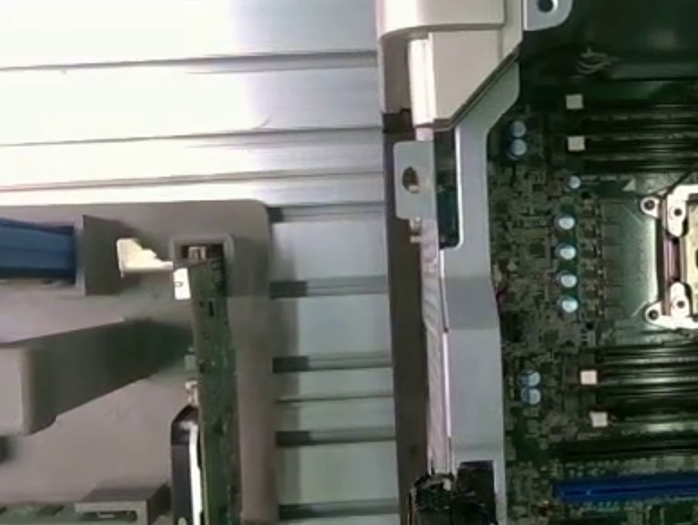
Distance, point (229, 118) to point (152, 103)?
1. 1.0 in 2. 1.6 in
2
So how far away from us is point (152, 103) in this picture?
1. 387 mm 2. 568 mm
1
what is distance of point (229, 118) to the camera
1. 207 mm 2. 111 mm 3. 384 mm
3
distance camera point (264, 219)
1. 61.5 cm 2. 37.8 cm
2
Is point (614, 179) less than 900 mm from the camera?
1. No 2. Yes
2
